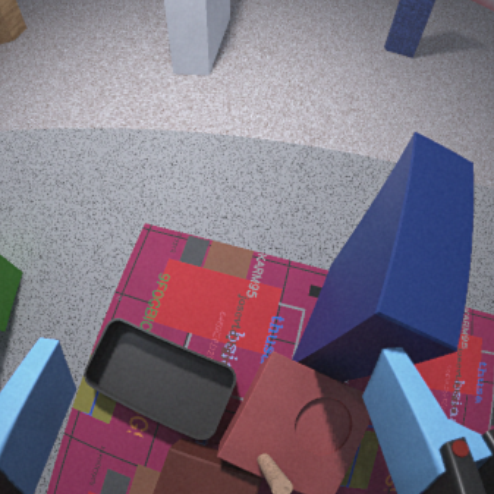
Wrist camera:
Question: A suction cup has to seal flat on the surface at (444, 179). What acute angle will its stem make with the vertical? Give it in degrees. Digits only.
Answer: 0

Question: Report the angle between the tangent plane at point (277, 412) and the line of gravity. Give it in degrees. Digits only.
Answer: 90

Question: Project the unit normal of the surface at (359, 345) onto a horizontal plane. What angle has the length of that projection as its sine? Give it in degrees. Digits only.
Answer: 90

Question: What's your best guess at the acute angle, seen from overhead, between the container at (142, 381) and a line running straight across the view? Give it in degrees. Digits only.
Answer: 21

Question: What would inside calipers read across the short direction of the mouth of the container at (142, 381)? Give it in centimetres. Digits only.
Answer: 5

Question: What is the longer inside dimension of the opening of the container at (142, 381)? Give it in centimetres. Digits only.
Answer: 9

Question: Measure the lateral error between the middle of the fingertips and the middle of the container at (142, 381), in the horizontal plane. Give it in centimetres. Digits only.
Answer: 4

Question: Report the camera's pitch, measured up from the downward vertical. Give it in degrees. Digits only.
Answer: 27

